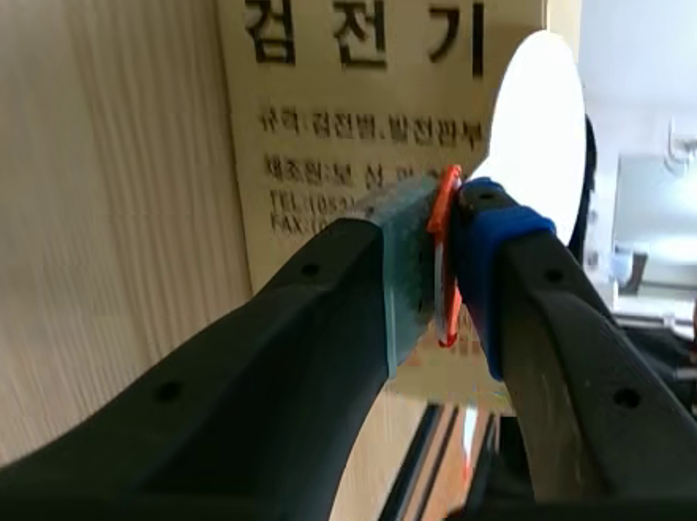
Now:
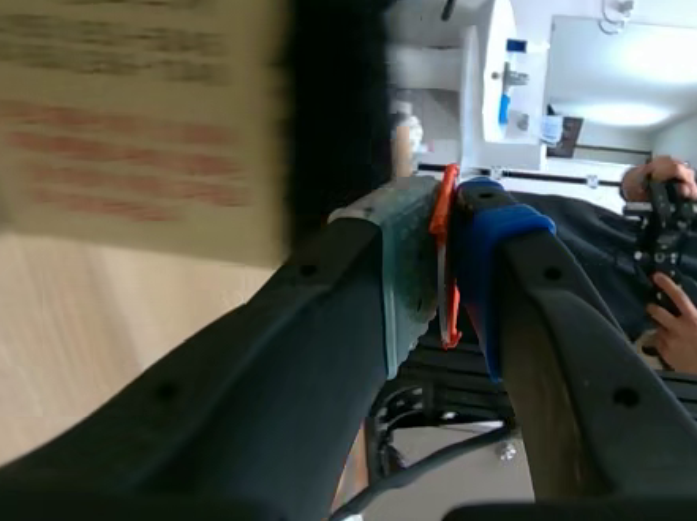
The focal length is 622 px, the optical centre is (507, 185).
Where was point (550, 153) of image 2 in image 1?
[621, 291]
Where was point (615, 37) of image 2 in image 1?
[680, 174]
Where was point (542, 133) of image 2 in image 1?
[613, 270]
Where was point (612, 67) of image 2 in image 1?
[677, 203]
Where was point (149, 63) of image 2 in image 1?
hidden
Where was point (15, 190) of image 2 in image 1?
hidden
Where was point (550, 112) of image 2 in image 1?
[618, 250]
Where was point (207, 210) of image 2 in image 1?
[448, 356]
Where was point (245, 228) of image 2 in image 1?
[479, 372]
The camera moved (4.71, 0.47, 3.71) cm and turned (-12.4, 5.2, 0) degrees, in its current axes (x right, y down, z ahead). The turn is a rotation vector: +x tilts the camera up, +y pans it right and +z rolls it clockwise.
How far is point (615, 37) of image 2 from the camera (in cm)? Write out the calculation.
In image 1: (680, 174)
Lens distortion: small
Corrected for the turn = (680, 174) rotated by (12.4, -5.2, 0) degrees = (624, 38)
Disparity in x = 624 - 615 = 9 px, too small to triangulate
Estimated depth ≈ 270.9 cm
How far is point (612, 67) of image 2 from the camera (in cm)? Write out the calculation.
In image 1: (677, 203)
Lens distortion: small
Corrected for the turn = (677, 203) rotated by (12.4, -5.2, 0) degrees = (620, 68)
Disparity in x = 620 - 612 = 8 px, too small to triangulate
Estimated depth ≈ 280.6 cm
